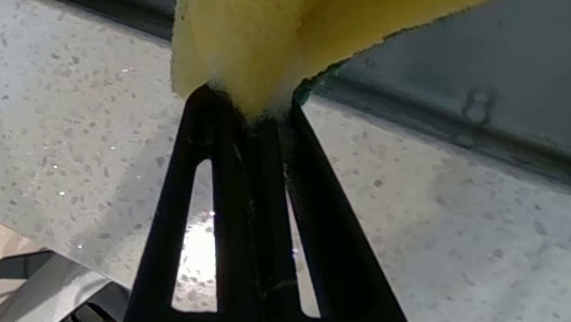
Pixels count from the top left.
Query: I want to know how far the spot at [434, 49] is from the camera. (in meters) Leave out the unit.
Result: 0.457
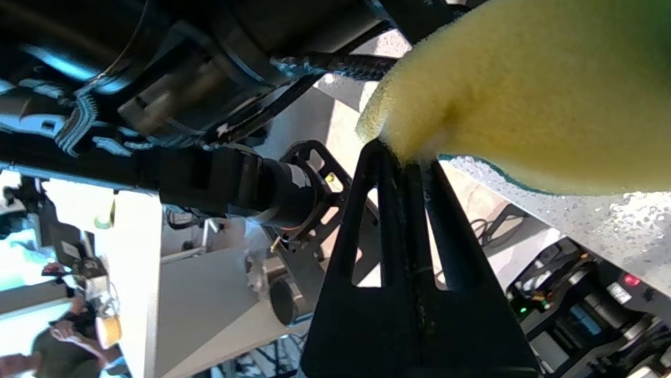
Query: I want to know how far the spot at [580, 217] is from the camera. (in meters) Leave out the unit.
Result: 0.348
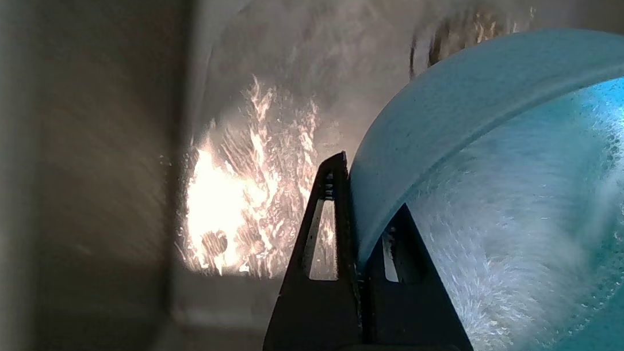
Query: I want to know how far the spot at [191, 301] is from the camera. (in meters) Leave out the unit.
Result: 0.315
